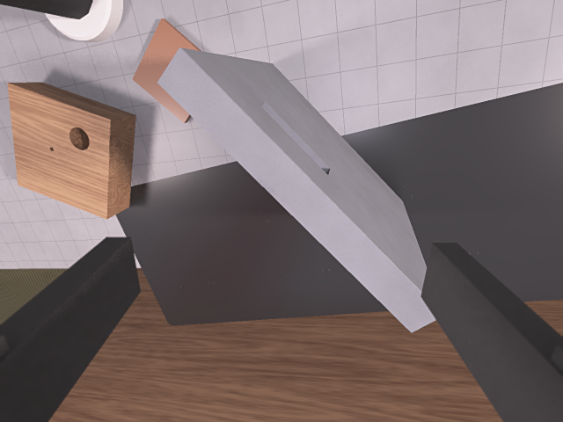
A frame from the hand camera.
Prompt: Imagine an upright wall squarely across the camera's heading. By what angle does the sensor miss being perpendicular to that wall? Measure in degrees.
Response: 26

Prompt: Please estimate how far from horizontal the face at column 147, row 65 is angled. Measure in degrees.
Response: 0

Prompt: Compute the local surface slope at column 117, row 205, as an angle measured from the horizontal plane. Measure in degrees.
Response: 90

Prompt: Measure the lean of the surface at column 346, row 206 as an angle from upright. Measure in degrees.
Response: 0

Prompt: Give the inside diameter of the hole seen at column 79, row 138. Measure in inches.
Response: 1

